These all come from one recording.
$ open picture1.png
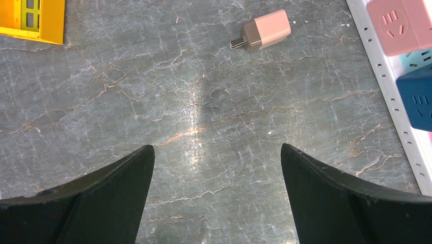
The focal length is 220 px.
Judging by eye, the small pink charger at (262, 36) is 8.5 inches from the camera.
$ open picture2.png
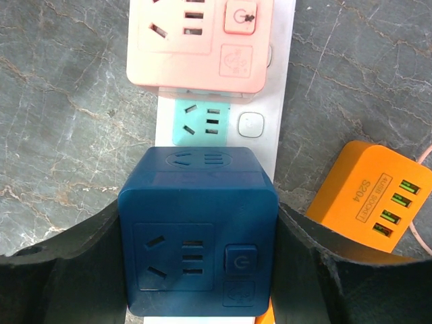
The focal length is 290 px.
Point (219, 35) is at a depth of 4.7 inches.
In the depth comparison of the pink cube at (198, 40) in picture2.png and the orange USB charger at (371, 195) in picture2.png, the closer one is the pink cube.
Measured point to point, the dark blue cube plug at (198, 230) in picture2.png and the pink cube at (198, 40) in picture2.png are 3.0 inches apart.
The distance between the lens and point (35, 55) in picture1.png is 10.8 inches.
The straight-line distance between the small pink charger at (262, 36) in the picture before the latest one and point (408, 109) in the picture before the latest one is 6.7 inches.
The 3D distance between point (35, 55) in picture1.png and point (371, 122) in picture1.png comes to 16.7 inches.
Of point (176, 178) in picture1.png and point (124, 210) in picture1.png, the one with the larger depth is point (176, 178) in picture1.png.
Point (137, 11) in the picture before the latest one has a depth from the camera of 10.2 inches.
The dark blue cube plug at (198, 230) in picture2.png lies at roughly 4.3 inches from the camera.
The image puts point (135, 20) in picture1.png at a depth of 10.3 inches.
